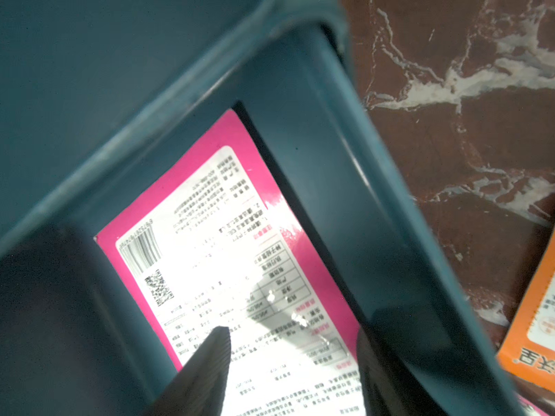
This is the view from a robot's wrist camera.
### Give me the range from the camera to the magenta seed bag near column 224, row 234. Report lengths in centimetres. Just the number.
11.2

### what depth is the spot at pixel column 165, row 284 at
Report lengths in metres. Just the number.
0.127

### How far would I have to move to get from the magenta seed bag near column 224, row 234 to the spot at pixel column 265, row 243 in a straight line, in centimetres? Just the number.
2.0

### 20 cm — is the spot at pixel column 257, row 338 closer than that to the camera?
Yes.

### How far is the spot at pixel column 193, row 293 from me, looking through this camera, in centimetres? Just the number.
12.3

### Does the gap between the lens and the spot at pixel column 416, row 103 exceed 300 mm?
No.

